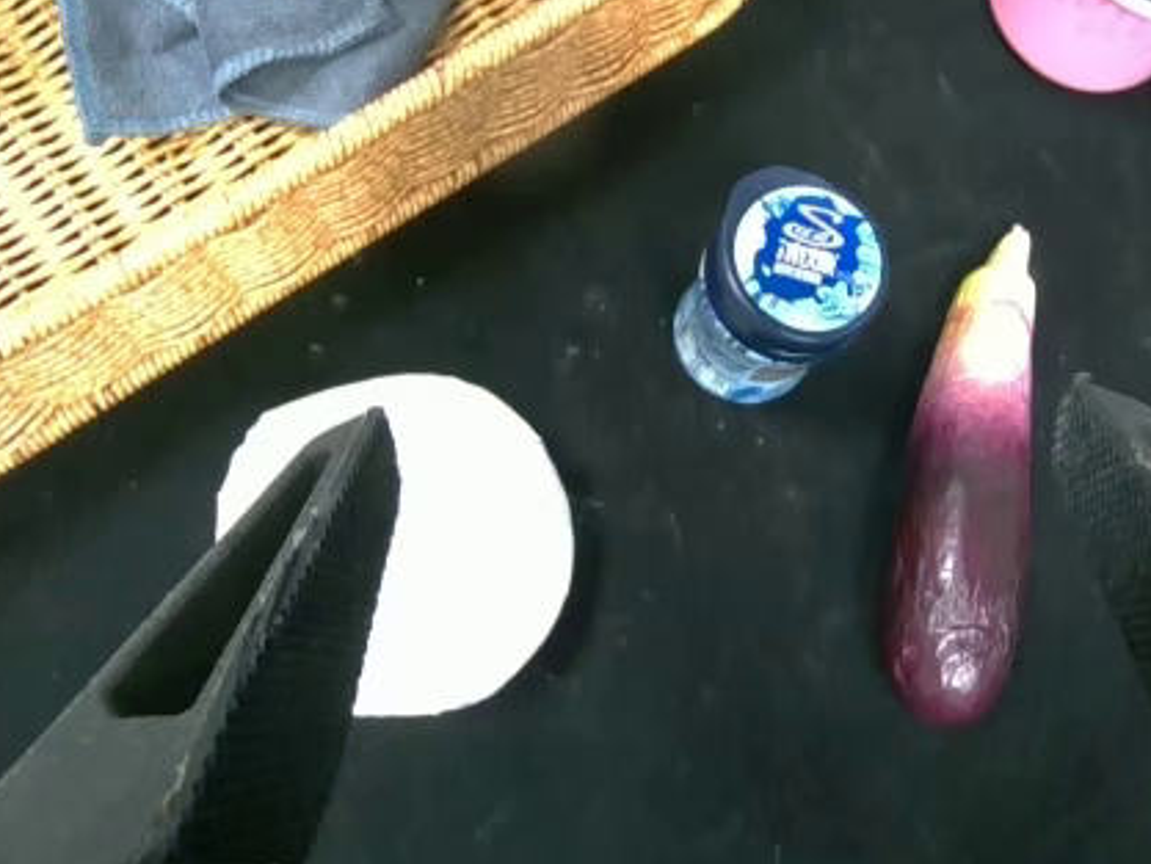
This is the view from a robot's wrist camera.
Operator: If a person looks straight into the lens, is the roll on their left side relative to the blue jar?
a. no
b. yes
Robot: a
Operator: Is the eggplant lost if only the left half of the frame is kept?
a. no
b. yes
Robot: b
Operator: If this photo were mirrored left-to-right, would the blue jar then appear to the right of the eggplant?
a. no
b. yes
Robot: b
